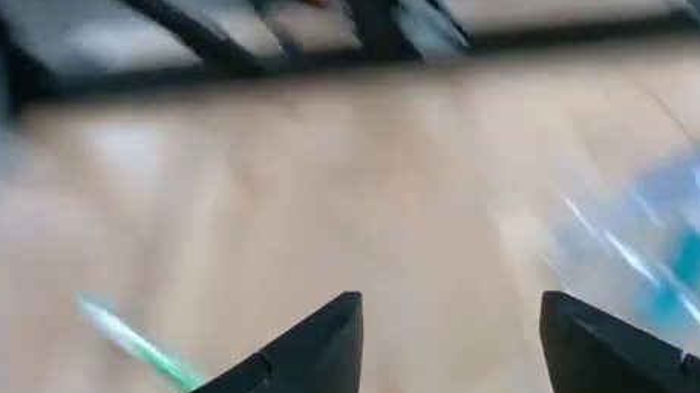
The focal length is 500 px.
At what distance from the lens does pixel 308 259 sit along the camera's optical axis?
336 millimetres

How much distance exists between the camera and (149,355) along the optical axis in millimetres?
297

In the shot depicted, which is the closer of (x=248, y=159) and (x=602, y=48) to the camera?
(x=248, y=159)

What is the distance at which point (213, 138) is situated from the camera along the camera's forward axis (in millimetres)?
457

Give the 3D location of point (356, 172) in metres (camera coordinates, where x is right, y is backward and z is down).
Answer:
(0.006, -0.397, -0.019)

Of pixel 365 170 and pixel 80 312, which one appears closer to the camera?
pixel 80 312

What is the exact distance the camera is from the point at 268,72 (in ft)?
1.687

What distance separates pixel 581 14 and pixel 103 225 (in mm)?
499

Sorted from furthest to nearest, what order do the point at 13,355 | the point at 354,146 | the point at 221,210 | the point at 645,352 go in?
the point at 354,146 > the point at 221,210 > the point at 13,355 > the point at 645,352

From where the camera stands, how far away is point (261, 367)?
0.227 feet

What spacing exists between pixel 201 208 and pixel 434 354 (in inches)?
8.39

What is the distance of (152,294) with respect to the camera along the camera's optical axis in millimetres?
332

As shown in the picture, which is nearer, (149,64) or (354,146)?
(354,146)

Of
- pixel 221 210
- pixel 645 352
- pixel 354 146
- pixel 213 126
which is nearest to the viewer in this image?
pixel 645 352

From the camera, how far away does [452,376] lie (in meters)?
0.258

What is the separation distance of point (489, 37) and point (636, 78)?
14.7cm

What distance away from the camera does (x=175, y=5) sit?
0.486 metres

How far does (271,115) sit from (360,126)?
8.7 cm

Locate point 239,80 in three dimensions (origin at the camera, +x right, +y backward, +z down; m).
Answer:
(-0.109, -0.520, -0.116)

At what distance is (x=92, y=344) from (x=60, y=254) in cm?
9.4

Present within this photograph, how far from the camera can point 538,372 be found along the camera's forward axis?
0.829 ft

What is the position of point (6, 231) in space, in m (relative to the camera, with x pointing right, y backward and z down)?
(-0.257, -0.399, 0.027)

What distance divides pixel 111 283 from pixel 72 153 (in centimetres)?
17.6
